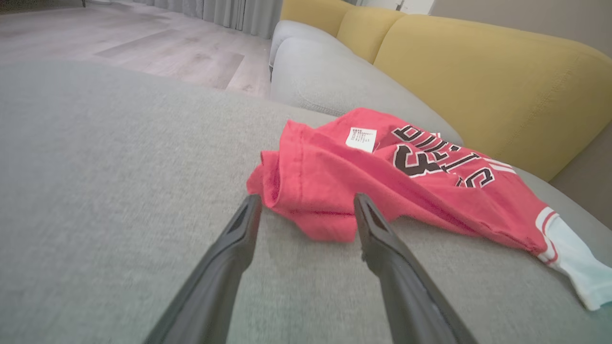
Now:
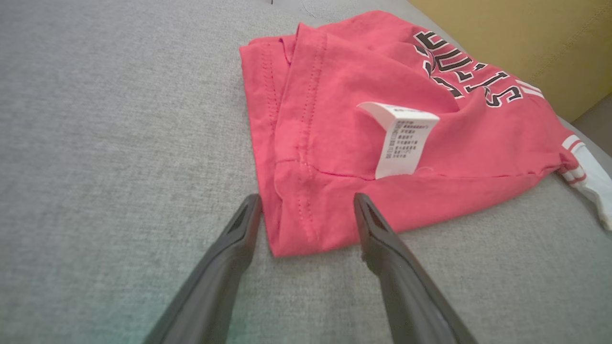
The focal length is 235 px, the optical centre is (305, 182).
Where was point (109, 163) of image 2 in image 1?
[134, 292]
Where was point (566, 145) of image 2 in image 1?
[539, 222]
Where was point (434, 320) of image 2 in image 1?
on the gripper
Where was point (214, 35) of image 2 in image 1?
[222, 150]
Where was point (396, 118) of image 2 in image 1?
hidden
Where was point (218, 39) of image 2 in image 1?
[225, 154]
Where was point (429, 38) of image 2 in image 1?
[406, 131]
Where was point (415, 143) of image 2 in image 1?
hidden
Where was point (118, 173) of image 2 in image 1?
[141, 301]
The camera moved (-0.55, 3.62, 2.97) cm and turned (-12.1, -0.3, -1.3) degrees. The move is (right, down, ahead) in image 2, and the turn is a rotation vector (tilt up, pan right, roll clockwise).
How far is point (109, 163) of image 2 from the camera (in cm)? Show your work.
Match in image 1: (134, 292)
Lens distortion: too large to triangulate
Depth ≈ 9.5 cm
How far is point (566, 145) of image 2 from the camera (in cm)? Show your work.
Match in image 1: (539, 222)
Lens distortion: too large to triangulate
Depth ≈ 24.3 cm
